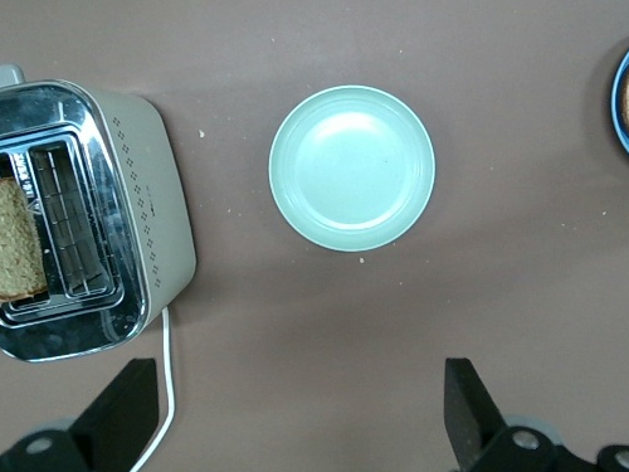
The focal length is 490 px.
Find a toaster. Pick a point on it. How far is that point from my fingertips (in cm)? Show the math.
Where the fingertips would meet: at (303, 368), depth ≈ 16.4 cm
Toaster: at (87, 152), depth ≈ 42.1 cm
Forward = object depth − fingertip depth = 42.1 − 16.4 = 25.7 cm
Right of the fingertips ≈ -20.4 cm
Down from the fingertips ≈ -8.9 cm
Straight-line distance = √(forward² + right² + down²) = √(25.7² + (-20.4)² + (-8.9)²) = 34.0 cm
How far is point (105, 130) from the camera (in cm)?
42.9
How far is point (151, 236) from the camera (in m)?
0.473
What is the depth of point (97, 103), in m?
0.432
